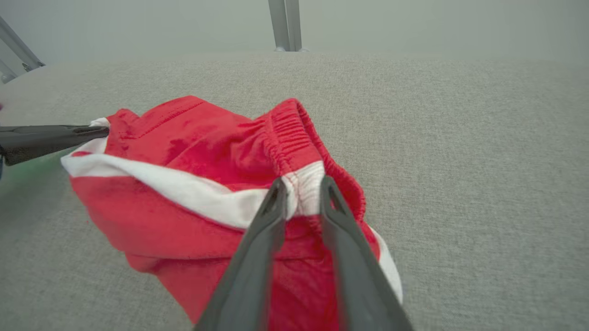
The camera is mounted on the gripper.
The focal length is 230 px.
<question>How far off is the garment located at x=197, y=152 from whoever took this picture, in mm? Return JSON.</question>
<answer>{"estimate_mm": 142}</answer>
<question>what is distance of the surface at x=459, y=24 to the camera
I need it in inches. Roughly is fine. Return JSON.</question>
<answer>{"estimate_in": 19}</answer>
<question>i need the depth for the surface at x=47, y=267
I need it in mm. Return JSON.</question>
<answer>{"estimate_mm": 155}</answer>
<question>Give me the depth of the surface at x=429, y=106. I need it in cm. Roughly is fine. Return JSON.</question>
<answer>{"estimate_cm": 22}</answer>
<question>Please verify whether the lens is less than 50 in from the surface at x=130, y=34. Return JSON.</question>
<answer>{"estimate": true}</answer>
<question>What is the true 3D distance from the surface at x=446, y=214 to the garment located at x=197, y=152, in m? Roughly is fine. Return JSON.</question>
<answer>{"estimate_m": 0.17}</answer>
